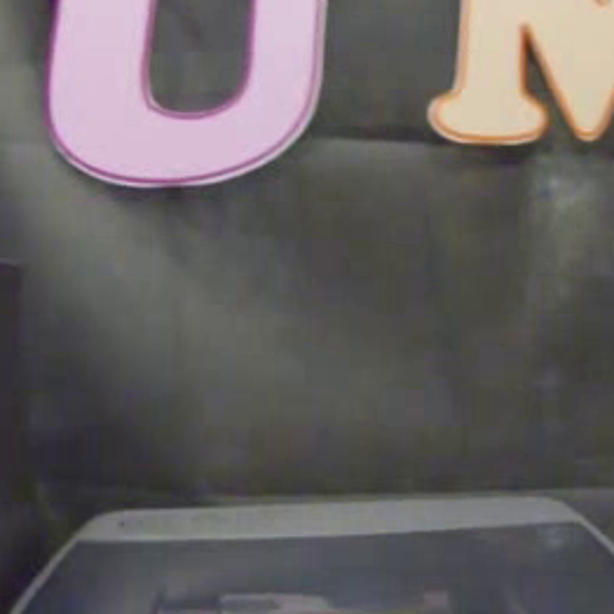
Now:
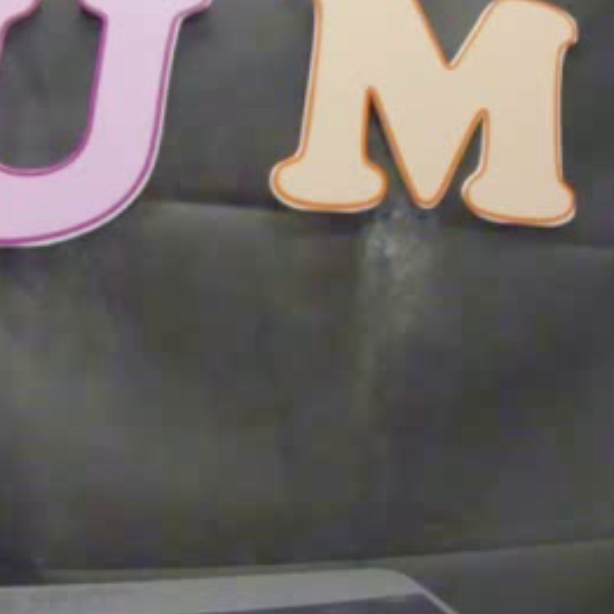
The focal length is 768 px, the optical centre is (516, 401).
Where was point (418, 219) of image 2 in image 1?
[579, 152]
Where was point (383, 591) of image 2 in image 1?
[540, 518]
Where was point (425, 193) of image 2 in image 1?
[585, 126]
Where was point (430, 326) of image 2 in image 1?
[595, 260]
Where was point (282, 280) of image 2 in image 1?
[447, 213]
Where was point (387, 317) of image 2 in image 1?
[552, 250]
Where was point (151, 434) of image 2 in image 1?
[318, 362]
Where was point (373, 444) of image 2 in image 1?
[540, 374]
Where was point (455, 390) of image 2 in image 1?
out of view
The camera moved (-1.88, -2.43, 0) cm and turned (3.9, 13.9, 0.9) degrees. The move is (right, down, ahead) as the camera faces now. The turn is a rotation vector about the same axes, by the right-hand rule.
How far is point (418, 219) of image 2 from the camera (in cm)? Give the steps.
In image 1: (579, 152)
Lens distortion: too large to triangulate
Depth ~ 71.0 cm
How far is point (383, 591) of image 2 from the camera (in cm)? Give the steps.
In image 1: (540, 518)
Lens distortion: too large to triangulate
Depth ~ 53.5 cm
